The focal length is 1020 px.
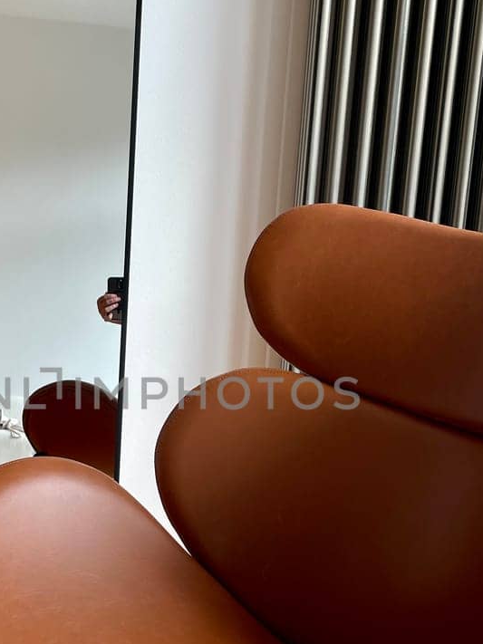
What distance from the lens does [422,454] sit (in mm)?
1318

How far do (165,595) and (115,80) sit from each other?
1.14 meters

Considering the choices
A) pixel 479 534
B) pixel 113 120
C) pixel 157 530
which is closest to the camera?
pixel 479 534

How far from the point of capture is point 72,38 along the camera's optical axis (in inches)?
81.1

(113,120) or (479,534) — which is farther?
(113,120)

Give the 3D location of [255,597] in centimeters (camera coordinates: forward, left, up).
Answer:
(140, -2, -38)

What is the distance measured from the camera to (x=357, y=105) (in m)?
2.16

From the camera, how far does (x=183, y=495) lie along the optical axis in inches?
58.3

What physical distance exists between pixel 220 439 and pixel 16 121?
89 cm

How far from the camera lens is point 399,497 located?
1.31 m

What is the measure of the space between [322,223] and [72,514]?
54cm

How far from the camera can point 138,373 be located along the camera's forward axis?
216 cm

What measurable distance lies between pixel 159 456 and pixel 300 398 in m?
0.23

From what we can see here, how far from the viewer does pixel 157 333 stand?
7.13 feet

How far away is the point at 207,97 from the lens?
2.17 meters

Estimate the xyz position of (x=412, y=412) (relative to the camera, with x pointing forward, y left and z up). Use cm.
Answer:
(137, -22, -12)

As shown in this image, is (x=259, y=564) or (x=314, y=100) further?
(x=314, y=100)

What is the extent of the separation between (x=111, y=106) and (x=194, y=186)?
241mm

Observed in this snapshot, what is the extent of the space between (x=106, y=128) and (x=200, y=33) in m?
0.29

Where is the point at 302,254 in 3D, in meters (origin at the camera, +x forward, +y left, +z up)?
(1.47, -0.08, 0.09)

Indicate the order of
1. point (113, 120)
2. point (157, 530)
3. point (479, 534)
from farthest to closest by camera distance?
point (113, 120) > point (157, 530) > point (479, 534)

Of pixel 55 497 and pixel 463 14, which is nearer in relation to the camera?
pixel 55 497

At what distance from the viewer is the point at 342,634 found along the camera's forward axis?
130 centimetres
